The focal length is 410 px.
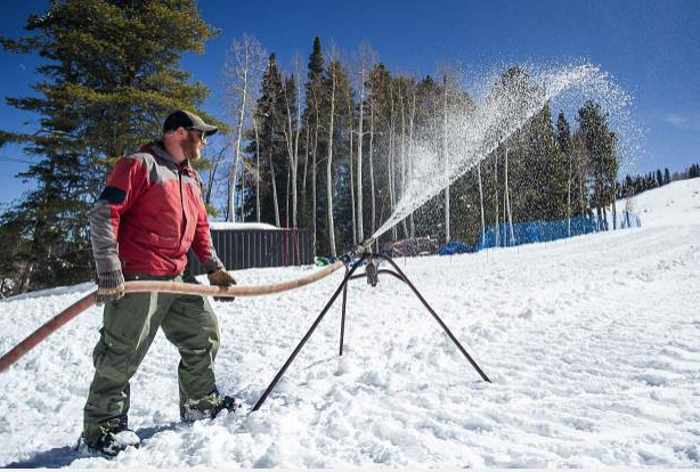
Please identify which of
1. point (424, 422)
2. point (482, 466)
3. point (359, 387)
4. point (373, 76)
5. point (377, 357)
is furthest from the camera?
point (373, 76)

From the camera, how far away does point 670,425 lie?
2.37 metres

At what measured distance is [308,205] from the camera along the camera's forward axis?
34219mm

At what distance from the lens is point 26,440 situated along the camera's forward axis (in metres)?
3.03

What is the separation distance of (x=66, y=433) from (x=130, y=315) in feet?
4.52

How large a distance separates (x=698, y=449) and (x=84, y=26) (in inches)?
736

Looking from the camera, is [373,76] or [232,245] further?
[373,76]

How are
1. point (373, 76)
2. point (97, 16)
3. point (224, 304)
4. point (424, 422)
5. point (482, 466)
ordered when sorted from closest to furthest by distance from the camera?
point (482, 466) < point (424, 422) < point (224, 304) < point (97, 16) < point (373, 76)

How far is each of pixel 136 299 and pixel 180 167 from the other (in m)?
1.02

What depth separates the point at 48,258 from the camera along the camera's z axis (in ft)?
52.5

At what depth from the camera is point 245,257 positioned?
17641mm

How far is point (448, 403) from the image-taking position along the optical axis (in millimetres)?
2938

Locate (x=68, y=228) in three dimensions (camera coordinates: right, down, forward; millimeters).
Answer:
(-10644, -281, 15523)

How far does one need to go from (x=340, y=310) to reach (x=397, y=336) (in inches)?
82.0

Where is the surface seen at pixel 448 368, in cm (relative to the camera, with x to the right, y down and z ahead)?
(90, 122, 376)

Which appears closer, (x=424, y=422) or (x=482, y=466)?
(x=482, y=466)

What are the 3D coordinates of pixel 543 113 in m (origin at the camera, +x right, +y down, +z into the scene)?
(13.70, -8.69, 29.06)

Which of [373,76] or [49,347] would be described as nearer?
[49,347]

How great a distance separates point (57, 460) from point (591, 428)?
3291mm

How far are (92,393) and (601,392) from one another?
3.47 meters

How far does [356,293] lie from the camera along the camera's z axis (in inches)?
358

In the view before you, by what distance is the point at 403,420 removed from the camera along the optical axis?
8.85 ft

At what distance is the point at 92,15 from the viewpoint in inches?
557
